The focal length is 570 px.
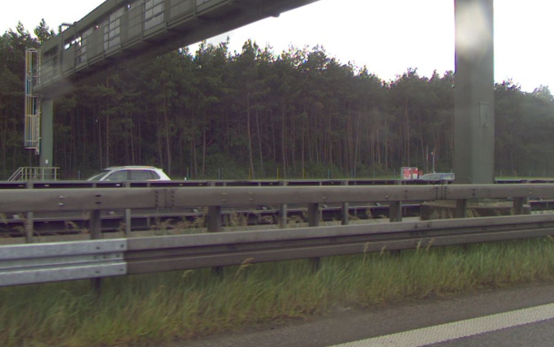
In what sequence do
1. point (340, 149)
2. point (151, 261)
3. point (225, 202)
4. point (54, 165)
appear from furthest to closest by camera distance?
point (340, 149) > point (54, 165) > point (225, 202) > point (151, 261)

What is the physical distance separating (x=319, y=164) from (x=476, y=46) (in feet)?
181

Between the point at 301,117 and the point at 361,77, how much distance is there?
929 cm

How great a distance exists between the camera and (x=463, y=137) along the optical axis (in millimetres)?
10268

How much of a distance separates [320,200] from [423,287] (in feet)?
4.62

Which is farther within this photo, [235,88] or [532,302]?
[235,88]

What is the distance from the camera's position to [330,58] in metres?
63.7

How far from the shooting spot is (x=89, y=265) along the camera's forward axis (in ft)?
15.3

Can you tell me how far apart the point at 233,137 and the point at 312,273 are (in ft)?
167

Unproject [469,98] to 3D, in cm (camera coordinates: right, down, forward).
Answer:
(320, -123, 1028)

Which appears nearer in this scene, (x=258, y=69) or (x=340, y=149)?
(x=258, y=69)

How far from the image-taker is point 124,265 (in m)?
4.79

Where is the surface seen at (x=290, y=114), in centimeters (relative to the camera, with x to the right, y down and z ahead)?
(123, -581, 5941)

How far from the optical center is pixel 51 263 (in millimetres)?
4450

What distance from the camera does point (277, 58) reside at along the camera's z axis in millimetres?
60246

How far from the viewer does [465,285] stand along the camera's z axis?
6984mm

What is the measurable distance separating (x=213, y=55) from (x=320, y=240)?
61.5 metres

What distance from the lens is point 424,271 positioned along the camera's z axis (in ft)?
21.9

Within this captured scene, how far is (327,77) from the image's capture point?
66.2 m

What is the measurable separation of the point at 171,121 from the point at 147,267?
46806mm

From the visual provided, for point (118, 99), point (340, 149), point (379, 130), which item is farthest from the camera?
point (340, 149)

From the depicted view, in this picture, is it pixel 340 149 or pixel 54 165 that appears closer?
pixel 54 165

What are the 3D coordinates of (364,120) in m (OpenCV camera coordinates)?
(9.62, -5.85, 67.26)
